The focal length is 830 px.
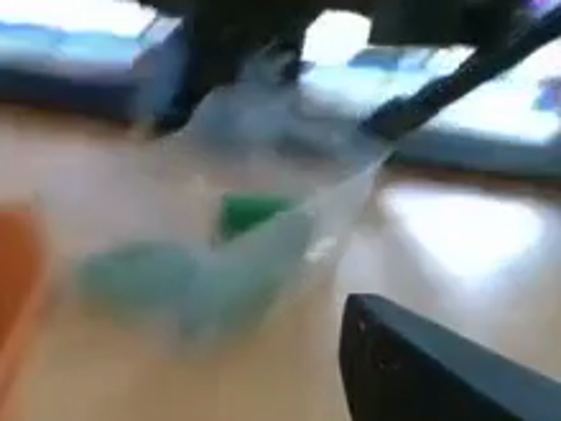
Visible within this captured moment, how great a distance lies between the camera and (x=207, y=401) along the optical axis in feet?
1.47

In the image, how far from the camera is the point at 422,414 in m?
0.09

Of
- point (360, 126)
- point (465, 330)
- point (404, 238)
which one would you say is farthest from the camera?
point (360, 126)

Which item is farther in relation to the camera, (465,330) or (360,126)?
(360,126)

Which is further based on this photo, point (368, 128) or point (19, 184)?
point (368, 128)

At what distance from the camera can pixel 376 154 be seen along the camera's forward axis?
1.986 ft

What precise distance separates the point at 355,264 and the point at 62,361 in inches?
9.32

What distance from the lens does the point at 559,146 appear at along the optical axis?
82.2cm

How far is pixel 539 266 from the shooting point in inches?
25.77

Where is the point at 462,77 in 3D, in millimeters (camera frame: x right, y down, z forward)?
(142, -109, 721)

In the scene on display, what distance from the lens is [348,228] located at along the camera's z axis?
583 millimetres

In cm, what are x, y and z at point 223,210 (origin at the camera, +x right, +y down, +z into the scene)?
(-4.1, 0.0, 58.0)

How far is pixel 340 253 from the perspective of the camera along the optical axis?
0.59 meters

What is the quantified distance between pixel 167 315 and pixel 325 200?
0.12 m

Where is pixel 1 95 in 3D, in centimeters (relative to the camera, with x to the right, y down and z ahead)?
(-25.0, -10.4, 71.0)

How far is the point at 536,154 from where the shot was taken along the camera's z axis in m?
0.80

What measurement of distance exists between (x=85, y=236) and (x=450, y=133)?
380 mm

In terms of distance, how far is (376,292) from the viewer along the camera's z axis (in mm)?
580

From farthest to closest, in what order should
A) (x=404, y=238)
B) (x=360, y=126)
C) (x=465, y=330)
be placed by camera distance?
(x=360, y=126) → (x=404, y=238) → (x=465, y=330)

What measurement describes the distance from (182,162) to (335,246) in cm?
17.3

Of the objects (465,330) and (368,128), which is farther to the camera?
(368,128)

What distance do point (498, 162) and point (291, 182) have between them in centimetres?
21.9

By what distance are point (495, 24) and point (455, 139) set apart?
0.40 m
